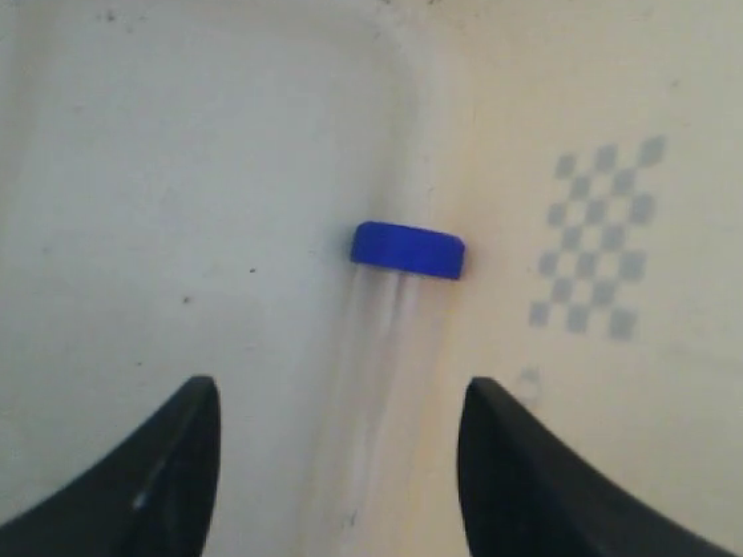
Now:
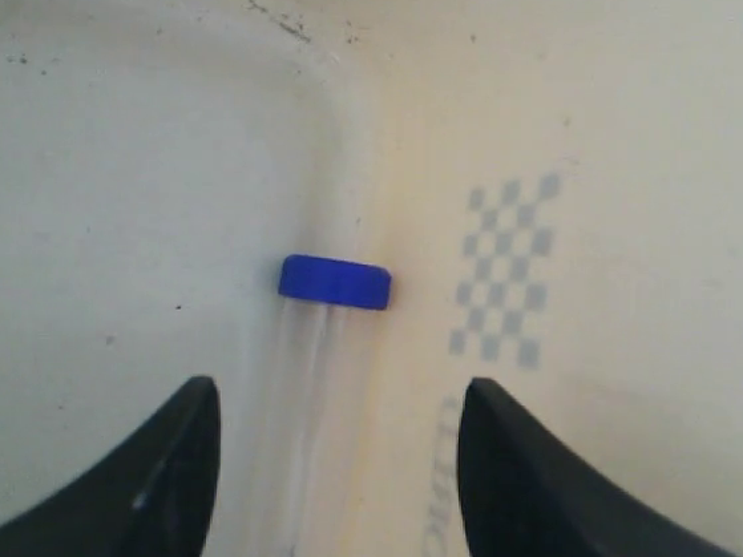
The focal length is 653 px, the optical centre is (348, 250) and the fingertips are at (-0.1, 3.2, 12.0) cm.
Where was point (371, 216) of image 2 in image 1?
[446, 182]
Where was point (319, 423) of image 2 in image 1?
[388, 392]
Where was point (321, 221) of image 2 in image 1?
[394, 187]
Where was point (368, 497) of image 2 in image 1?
[436, 466]
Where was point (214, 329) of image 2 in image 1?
[286, 294]
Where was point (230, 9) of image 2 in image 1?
out of view
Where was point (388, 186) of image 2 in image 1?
[465, 153]
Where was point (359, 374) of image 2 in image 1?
[429, 344]
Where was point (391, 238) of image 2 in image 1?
[467, 206]
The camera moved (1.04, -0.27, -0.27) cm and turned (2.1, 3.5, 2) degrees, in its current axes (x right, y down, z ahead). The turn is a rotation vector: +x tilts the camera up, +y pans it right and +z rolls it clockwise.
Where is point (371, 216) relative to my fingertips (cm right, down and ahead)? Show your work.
Match in image 1: (446, 182)
Lens distortion: small
Corrected for the turn = (446, 182) rotated by (-2.1, -3.5, -2) degrees = (403, 204)
Shift in x = 403 - 371 = 32 px
Pixels from centre = 403 - 348 = 55 px
Depth = (focal length · move right - pixels from centre · move ahead) / shift = (653 · 1.04 - 55 · (-0.27)) / 32 = (679.12 - (-14.85)) / 32 = 693.97 / 32 = 21.7 cm
Right of the camera = (x - centre x) · depth / focal length = (371 - 348) · 21.7 / 653 = 0.8 cm
Down from the camera = (y - centre y) · depth / focal length = (216 - 250) · 21.7 / 653 = -1.1 cm
From the fingertips = (right, down, depth) - fingertips = (0.8, -1.1, 21.7) - (-0.1, 3.2, 12.0) = (0.9, -4.3, 9.7) cm
Would the fingertips close on that exact spot? no
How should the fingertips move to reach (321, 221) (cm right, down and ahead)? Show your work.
Match in image 1: (394, 187)
Lens distortion: small
Corrected for the turn = (394, 187) rotated by (-2.1, -3.5, -2) degrees = (352, 210)
Shift in x = 352 - 321 = 31 px
Pixels from centre = 352 - 348 = 4 px
Depth = (focal length · move right - pixels from centre · move ahead) / shift = (653 · 1.04 - 4 · (-0.27)) / 31 = (679.12 - (-1.08)) / 31 = 680.2 / 31 = 21.9 cm
Right of the camera = (x - centre x) · depth / focal length = (321 - 348) · 21.9 / 653 = -0.9 cm
Down from the camera = (y - centre y) · depth / focal length = (221 - 250) · 21.9 / 653 = -1.0 cm
From the fingertips = (right, down, depth) - fingertips = (-0.9, -1.0, 21.9) - (-0.1, 3.2, 12.0) = (-0.8, -4.2, 9.9) cm
Would the fingertips close on that exact spot? no
